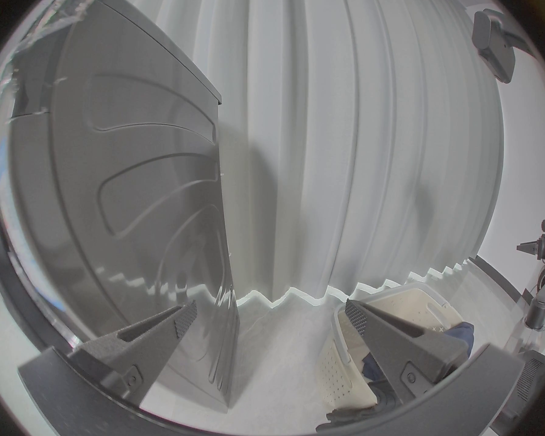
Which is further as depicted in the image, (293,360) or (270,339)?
(270,339)

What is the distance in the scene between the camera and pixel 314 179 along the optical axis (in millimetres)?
592

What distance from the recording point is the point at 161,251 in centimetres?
14.7

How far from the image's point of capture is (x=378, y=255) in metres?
0.724

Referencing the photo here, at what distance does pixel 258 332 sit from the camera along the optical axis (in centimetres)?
57.5

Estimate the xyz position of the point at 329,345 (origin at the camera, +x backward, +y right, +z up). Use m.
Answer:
(-0.314, 0.145, -0.314)

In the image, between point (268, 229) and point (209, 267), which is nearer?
point (209, 267)

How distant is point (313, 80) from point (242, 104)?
275 millimetres

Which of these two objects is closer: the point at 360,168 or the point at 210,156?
the point at 210,156

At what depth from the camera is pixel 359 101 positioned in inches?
19.12

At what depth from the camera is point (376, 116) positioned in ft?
1.553

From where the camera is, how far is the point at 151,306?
4.61 inches

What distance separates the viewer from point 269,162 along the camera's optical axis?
1.682 ft

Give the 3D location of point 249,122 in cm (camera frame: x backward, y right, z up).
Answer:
(-50.3, -7.7, 33.3)

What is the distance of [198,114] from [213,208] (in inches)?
7.42

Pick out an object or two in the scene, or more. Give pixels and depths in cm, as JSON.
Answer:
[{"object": "basket", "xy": [402, 307], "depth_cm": 40.2}]

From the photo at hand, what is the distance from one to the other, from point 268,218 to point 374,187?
43.6 centimetres

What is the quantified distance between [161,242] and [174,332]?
0.365ft
